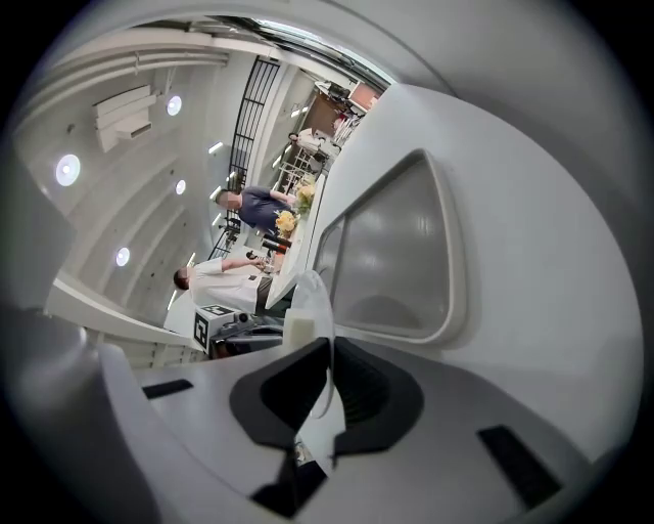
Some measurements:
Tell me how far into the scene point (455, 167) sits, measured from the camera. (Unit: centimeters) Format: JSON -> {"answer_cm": 12.7}
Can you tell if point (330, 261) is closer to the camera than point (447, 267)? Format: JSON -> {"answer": false}
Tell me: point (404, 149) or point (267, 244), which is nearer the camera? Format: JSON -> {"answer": "point (404, 149)"}
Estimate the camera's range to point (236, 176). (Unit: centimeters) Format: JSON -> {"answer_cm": 470.6}
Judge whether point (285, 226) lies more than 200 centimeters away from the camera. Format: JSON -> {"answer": false}
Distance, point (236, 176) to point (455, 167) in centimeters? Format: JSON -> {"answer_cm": 649.8}
